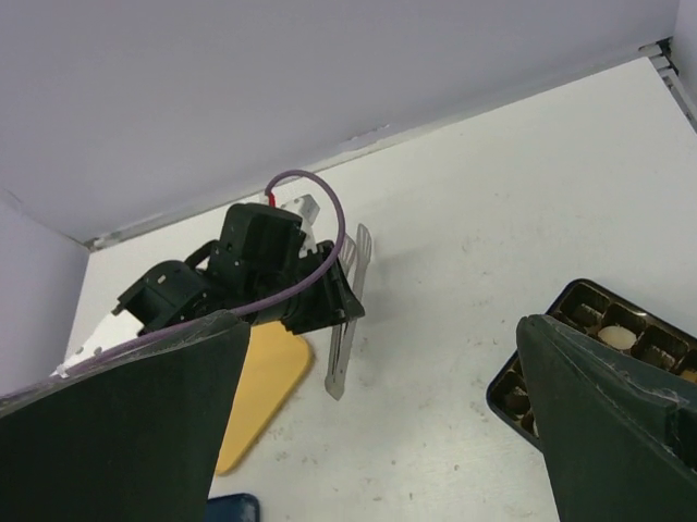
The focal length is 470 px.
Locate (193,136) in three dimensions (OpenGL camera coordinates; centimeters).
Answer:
(-26.3, 21.3, -83.1)

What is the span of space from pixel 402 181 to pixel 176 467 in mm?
698

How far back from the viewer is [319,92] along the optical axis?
2.519ft

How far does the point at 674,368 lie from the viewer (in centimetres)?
45.5

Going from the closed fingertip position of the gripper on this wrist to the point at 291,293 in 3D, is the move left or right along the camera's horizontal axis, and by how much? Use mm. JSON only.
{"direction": "left", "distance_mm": 63}

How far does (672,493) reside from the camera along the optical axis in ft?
0.220

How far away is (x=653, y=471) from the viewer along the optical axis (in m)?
0.072

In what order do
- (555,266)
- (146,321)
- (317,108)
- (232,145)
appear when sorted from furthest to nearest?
(232,145) → (317,108) → (555,266) → (146,321)

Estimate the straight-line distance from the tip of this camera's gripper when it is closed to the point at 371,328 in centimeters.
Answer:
52.6

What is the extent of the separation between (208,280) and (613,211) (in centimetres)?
50.6

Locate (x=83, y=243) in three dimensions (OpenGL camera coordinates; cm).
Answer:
(-57.5, 3.9, -107.5)

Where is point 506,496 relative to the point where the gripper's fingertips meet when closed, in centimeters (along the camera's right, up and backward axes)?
(16.3, -24.0, -35.1)

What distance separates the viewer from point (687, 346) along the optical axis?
442mm

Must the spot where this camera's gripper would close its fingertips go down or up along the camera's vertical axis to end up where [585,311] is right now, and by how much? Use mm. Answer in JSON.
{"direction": "down", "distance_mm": 40}

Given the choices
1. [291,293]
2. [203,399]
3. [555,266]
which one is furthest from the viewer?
[555,266]

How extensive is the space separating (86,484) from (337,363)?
0.549 meters

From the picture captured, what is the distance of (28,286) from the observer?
0.948 m

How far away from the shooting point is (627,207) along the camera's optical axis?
58.6cm

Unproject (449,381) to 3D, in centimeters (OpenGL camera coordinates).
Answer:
(12.8, -15.2, -58.7)

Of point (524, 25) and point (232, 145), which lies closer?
point (524, 25)

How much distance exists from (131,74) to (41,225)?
46.3cm

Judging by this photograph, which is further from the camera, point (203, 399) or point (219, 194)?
point (219, 194)

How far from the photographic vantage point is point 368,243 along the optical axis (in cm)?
74.0

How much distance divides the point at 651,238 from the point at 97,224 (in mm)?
1016

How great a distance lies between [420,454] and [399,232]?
321 millimetres

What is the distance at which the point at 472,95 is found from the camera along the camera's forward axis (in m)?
0.779

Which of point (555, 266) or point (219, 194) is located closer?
point (555, 266)
